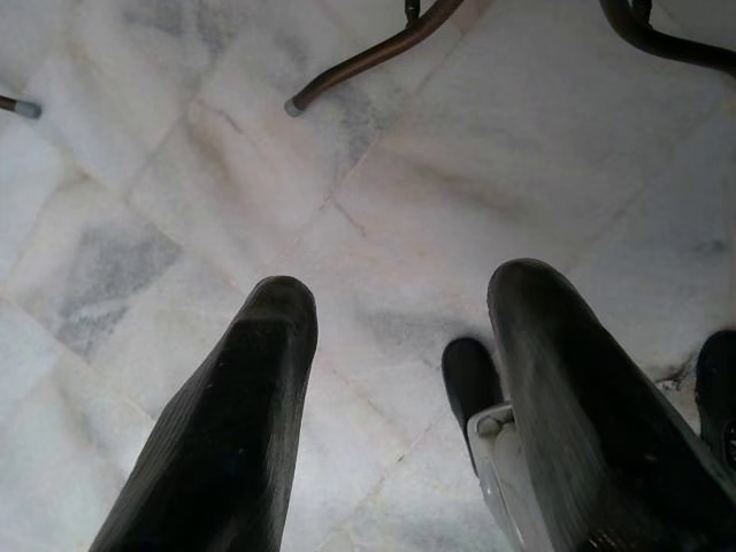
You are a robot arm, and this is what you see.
Estimate the distance between the camera and the point at (232, 250).
~71.4 centimeters.
Distance of the floor at (173, 173) from the lens?
~73.9 centimeters.
